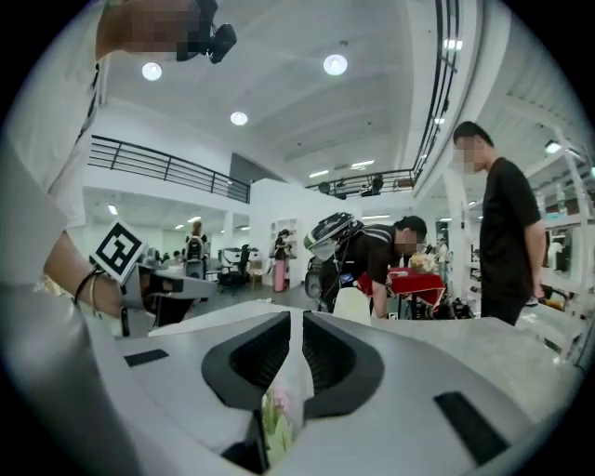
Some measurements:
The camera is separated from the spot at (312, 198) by 3821 millimeters.
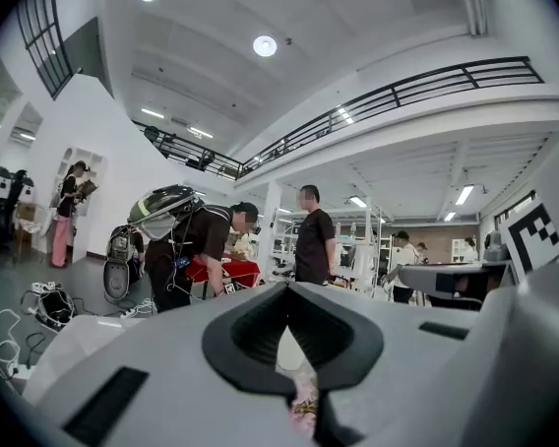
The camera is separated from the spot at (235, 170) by 5133 millimeters.
